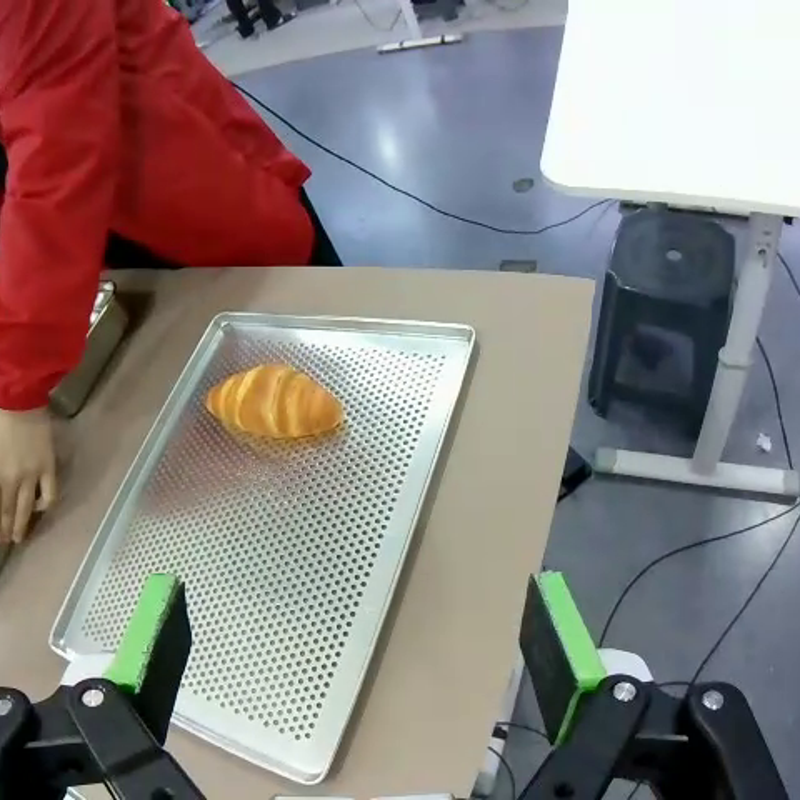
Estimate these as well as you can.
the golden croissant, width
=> Around 6.7 cm across.
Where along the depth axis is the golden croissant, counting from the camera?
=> It's roughly 52.5 cm from the lens.
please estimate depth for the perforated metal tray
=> 49.8 cm.
